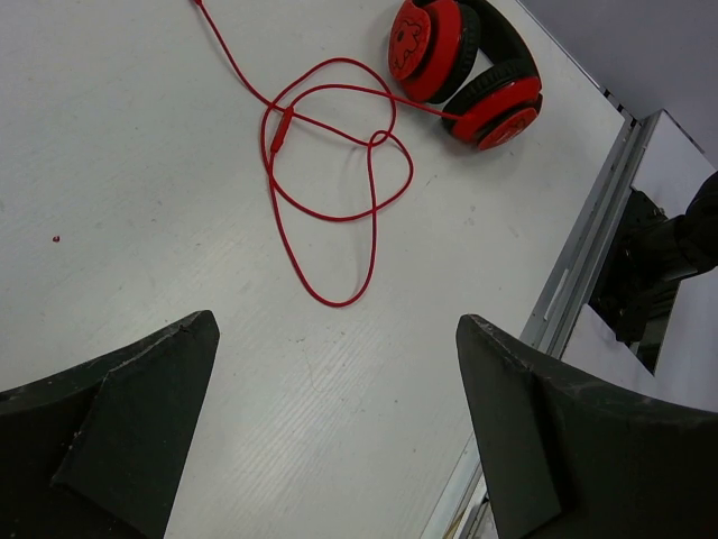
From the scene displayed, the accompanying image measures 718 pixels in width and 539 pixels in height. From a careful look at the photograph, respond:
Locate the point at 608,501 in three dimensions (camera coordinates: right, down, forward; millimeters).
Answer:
(38, 34, 64)

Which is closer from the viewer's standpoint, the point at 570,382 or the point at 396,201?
the point at 570,382

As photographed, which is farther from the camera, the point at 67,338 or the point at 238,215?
the point at 238,215

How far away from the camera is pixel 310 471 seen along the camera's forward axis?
0.961 ft

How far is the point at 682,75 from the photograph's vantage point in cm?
59.7

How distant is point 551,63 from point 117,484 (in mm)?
651

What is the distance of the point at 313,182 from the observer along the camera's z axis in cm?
36.3

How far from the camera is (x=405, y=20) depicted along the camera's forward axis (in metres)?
0.394

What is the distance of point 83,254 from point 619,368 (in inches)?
19.12

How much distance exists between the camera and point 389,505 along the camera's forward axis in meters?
0.307

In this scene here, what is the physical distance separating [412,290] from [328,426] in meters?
0.131

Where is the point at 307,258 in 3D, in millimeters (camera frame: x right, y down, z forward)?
(-33, -11, 339)

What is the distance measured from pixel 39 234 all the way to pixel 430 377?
11.40 inches

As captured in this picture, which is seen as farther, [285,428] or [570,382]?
[285,428]

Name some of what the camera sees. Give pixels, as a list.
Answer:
- thin red cable (275, 129)

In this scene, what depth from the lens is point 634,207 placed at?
53.3cm

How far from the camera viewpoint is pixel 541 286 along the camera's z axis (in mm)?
435

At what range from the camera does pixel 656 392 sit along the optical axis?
461 millimetres
